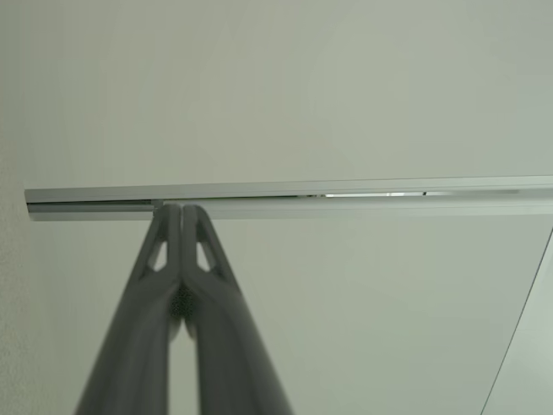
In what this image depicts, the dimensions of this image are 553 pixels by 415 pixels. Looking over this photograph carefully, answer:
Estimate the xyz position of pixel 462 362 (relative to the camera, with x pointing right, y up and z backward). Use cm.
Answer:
(37.3, -31.4, -94.2)

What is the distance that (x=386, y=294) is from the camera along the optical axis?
835mm

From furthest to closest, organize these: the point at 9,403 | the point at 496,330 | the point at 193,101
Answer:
the point at 496,330 → the point at 193,101 → the point at 9,403

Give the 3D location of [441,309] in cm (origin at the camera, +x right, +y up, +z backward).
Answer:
(30.9, -19.3, -87.1)

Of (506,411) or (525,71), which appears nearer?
(525,71)

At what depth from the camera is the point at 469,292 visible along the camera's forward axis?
0.863 m

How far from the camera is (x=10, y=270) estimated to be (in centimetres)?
33.8

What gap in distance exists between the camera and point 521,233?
32.51 inches

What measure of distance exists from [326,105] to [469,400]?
0.730m

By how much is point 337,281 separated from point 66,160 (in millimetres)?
535

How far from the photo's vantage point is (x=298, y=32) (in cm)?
64.9

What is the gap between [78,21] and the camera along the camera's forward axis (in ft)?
1.861

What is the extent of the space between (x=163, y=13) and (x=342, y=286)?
22.32 inches

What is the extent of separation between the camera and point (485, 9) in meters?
0.675

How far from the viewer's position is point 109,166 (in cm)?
68.8

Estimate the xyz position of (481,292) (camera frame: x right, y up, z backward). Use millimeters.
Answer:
(378, -157, -868)

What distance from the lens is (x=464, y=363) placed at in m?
0.945

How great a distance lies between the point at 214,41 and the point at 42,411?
54.4cm

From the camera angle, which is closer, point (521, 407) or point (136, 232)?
point (136, 232)

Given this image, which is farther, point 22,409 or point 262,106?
point 262,106

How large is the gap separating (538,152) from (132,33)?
0.699 meters

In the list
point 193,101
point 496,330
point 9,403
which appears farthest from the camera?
point 496,330

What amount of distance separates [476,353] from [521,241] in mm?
260
